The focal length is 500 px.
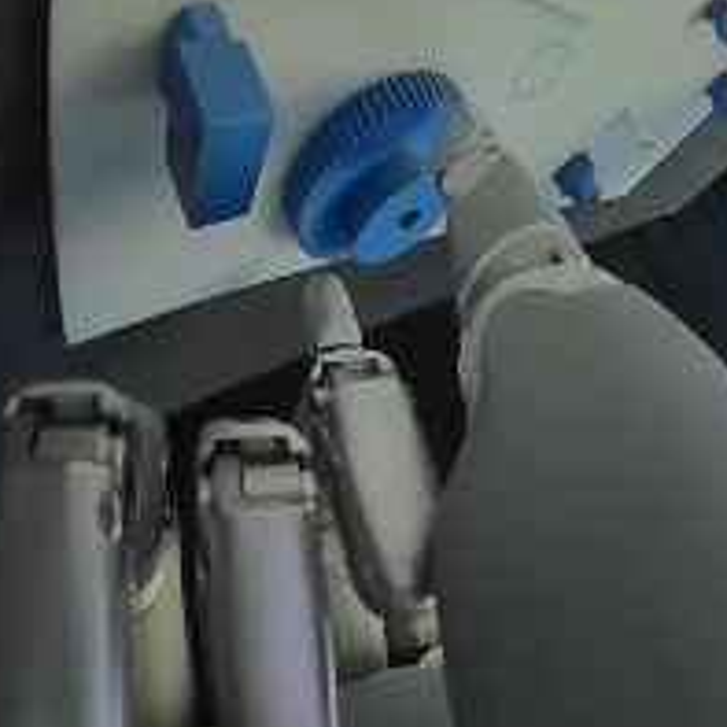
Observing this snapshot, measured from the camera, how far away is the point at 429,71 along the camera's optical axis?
127 millimetres

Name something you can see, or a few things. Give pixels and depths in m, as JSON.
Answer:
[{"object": "gear", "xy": [370, 164], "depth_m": 0.129}, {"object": "small blue block", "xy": [212, 105], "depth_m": 0.071}]

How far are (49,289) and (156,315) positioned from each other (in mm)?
47

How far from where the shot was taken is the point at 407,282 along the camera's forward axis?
0.301 meters

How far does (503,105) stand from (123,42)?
0.127 m

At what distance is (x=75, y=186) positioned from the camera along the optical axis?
9.7 cm

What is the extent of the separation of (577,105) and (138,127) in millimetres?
174

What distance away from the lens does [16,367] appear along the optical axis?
14.7cm

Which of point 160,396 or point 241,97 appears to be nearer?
point 241,97

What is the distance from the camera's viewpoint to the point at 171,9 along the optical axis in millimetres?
77

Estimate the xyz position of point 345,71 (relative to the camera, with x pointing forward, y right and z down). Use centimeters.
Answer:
(11.3, -0.6, -5.6)

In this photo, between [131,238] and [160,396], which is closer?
[131,238]

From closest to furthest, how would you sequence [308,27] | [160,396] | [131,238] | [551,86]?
[308,27], [131,238], [551,86], [160,396]

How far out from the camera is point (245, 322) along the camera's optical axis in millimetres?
219

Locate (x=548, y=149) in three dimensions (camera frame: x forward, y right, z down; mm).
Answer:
(214, 84, -82)

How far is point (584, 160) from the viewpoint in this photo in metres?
0.234

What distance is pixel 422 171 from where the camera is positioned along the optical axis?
0.428ft

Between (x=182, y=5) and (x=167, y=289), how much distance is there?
8.7 cm
